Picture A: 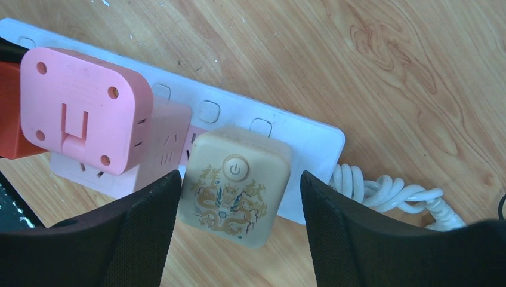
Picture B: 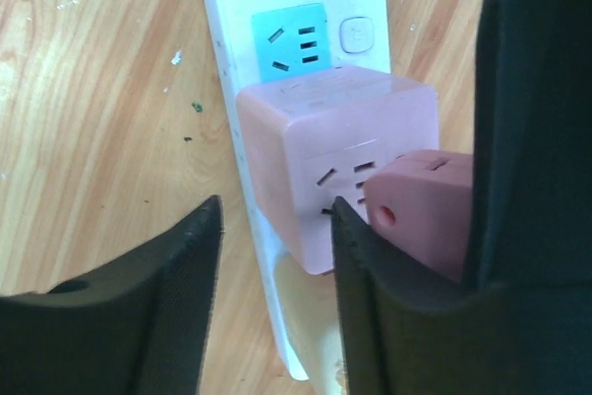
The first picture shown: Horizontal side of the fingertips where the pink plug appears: left
